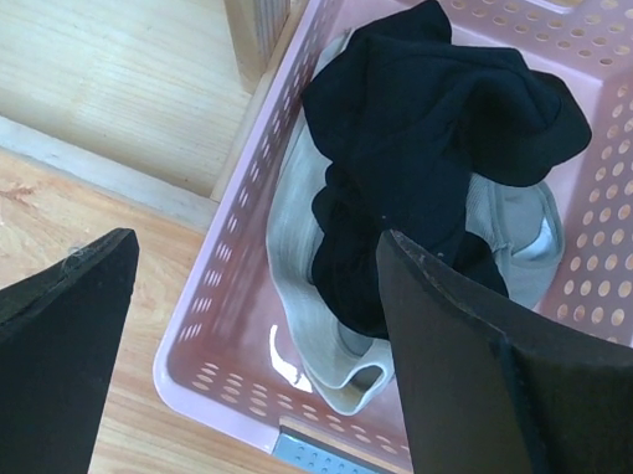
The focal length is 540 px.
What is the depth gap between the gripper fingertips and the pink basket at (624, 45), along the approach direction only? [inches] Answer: About 7.5 in.
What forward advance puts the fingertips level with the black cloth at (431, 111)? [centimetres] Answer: 8.1 cm along the approach axis.
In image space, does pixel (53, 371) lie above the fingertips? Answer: No.
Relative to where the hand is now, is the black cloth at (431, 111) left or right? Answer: Right, no doubt.
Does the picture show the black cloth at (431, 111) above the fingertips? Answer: Yes.
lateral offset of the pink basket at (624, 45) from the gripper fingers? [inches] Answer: Around 8.6 in right.
